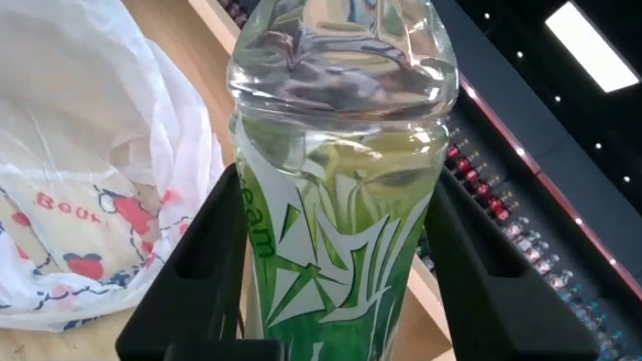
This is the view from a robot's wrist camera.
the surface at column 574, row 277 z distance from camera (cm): 192.4
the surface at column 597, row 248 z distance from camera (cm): 191.3
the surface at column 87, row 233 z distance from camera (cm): 30.2
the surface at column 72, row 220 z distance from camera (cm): 29.9
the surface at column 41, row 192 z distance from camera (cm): 29.2
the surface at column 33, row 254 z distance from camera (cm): 25.3
